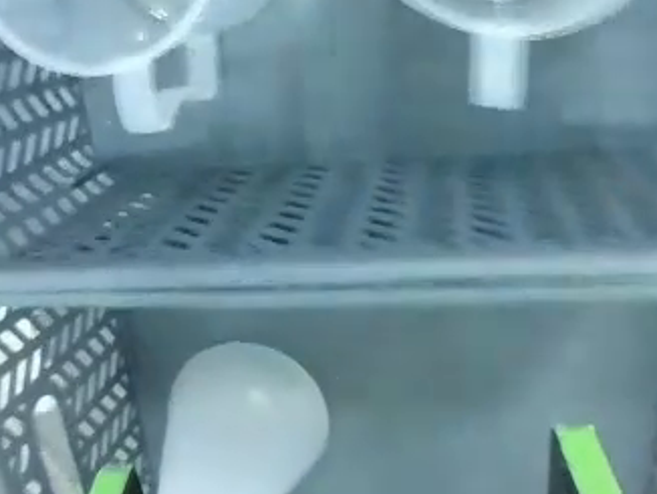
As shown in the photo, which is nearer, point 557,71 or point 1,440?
point 1,440

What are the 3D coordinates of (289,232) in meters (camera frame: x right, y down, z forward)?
(-0.013, -0.005, 0.242)

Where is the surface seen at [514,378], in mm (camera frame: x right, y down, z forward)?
(93, 64, 351)

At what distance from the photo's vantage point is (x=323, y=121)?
32.5 cm

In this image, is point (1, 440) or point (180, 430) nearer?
point (1, 440)

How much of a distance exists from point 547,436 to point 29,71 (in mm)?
306

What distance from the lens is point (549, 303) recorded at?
0.336m

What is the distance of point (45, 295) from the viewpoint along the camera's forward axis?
0.235 metres

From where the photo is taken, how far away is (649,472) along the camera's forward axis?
35.6 centimetres

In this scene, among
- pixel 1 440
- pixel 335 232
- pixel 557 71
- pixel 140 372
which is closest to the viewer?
pixel 335 232

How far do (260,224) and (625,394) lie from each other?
0.701 ft

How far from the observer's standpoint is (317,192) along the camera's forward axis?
285 millimetres

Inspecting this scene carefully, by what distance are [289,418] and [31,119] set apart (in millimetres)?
180

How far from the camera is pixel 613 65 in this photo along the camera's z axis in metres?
0.297

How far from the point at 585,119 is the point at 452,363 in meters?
0.133

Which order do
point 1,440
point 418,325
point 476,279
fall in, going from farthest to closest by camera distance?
1. point 418,325
2. point 1,440
3. point 476,279

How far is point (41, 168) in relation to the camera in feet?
0.987

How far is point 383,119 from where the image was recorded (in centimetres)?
32.1

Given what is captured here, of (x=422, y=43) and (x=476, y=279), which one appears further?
(x=422, y=43)

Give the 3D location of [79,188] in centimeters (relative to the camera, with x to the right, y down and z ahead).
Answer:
(-11.3, -2.7, 32.0)

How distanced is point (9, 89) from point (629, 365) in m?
0.314

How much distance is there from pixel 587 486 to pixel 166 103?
189mm

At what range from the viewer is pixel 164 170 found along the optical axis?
34.5 cm
